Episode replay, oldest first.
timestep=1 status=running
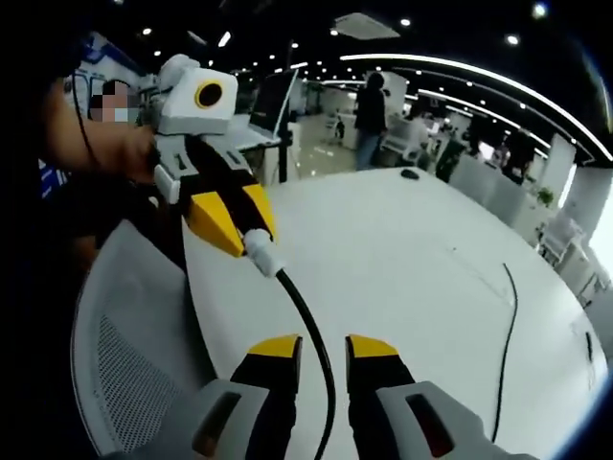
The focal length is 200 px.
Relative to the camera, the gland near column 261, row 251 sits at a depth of 0.120 meters.
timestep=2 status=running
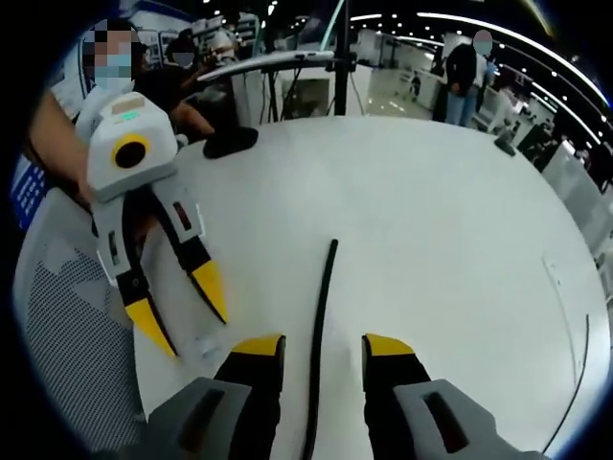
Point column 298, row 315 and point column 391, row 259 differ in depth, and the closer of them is point column 298, row 315.
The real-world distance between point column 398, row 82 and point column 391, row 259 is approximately 4.439 meters.
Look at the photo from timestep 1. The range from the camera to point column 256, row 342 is 0.253 meters.
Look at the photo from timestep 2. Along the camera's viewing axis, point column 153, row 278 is 0.167 meters out.
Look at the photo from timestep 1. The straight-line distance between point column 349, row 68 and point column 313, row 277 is 6.298 meters.
